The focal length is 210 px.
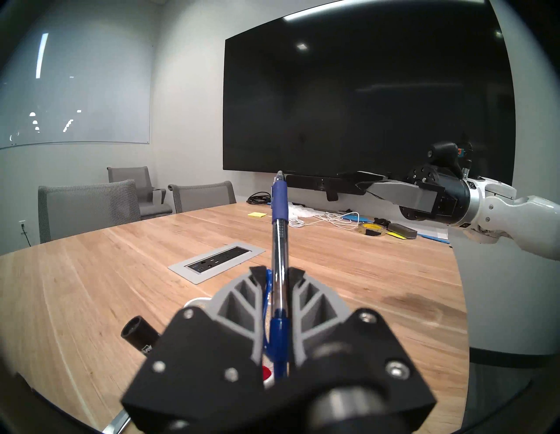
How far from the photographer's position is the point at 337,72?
3.273 ft

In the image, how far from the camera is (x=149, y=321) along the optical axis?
1.046 feet

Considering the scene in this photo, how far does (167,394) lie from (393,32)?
1.306m

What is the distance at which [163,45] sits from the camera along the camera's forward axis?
1976 millimetres

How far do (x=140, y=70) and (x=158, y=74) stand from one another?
0.248m

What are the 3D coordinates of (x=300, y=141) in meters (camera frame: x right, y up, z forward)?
(0.126, 0.417, 1.179)

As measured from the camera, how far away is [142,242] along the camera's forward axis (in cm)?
65.2

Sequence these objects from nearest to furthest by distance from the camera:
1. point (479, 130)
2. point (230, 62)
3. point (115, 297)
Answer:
point (115, 297), point (479, 130), point (230, 62)

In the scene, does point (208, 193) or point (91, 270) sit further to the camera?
point (208, 193)

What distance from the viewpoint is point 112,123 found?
197.0 cm

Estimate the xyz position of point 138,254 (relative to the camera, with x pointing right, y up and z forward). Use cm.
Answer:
(-38.9, -10.9, 55.5)

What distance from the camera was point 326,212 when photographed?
3.945 feet

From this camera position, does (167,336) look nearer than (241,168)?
Yes

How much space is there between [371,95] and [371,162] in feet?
1.039

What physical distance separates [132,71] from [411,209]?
2967 millimetres

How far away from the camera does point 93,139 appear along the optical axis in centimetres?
184.8

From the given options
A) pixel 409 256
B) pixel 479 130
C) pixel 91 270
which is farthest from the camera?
pixel 479 130

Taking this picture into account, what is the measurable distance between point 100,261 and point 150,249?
140mm

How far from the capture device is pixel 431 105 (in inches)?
31.74

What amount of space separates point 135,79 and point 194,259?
8.588ft

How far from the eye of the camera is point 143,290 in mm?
402

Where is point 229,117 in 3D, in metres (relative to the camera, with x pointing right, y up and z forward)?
(-0.342, 0.686, 1.444)

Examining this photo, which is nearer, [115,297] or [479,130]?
[115,297]
